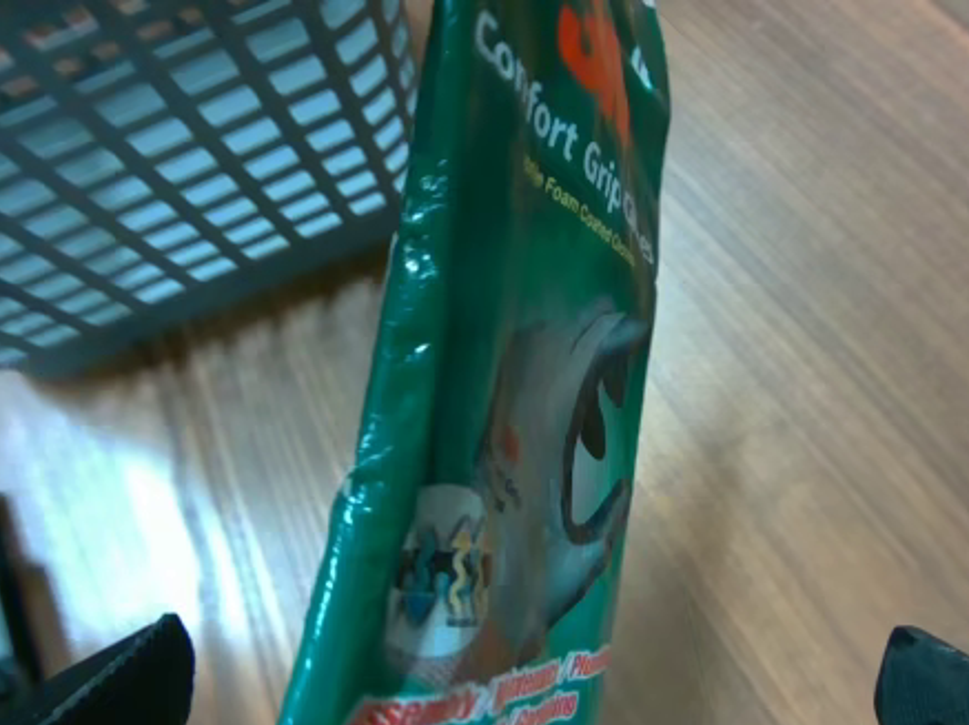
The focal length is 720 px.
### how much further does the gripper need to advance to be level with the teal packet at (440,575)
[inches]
About 1.1in along the axis.

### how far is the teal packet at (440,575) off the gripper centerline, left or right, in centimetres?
Close to 1.6cm left.

